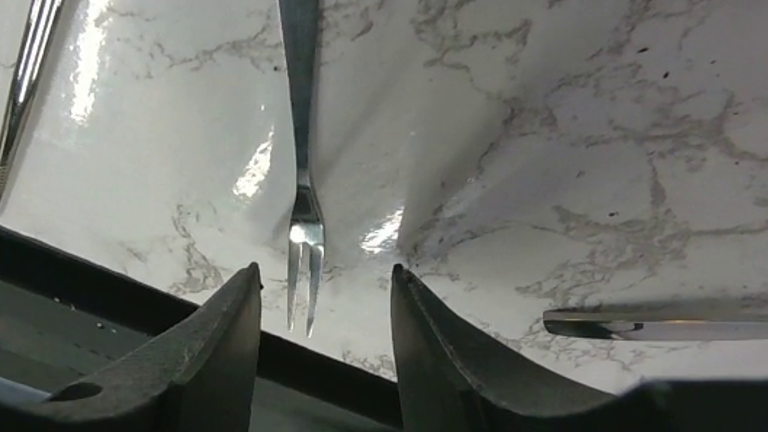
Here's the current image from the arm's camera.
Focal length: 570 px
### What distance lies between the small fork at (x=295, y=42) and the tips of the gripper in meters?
Approximately 0.068 m

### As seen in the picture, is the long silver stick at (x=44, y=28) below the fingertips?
No

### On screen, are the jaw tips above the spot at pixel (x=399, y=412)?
Yes

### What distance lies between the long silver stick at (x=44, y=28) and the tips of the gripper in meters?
Approximately 0.086 m

